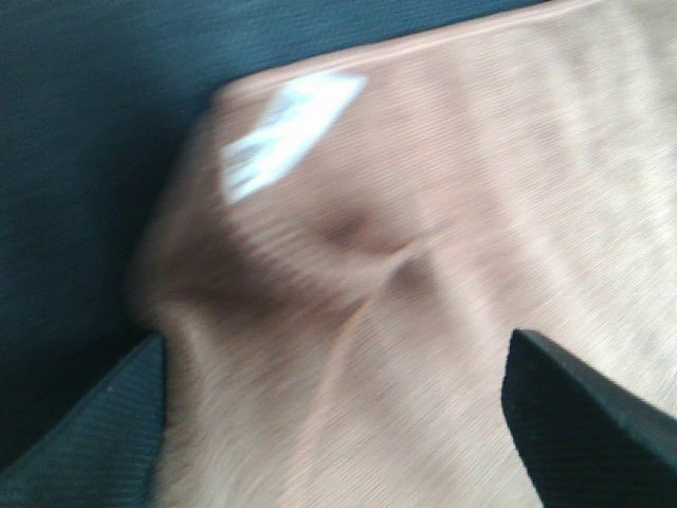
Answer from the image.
Input: Figure out the length of the white tag @ (x=311, y=101). No need to be exact. Tell me briefly.
Output: Roughly 4 centimeters.
